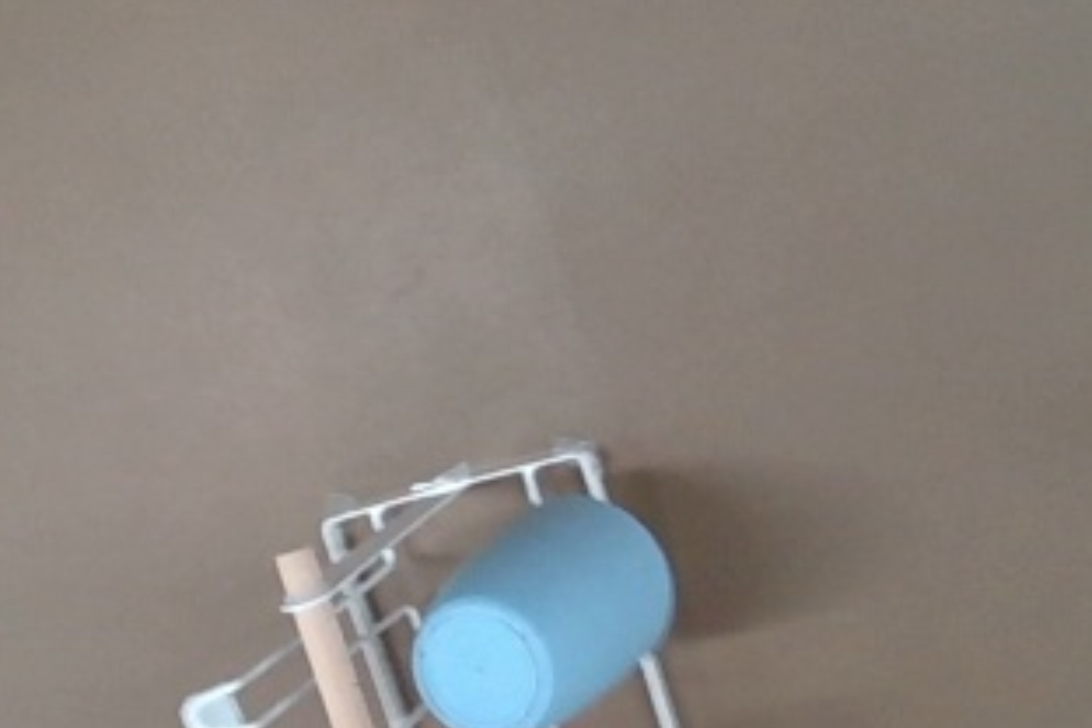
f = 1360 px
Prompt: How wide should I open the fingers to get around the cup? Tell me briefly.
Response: It's about 2.7 inches across.

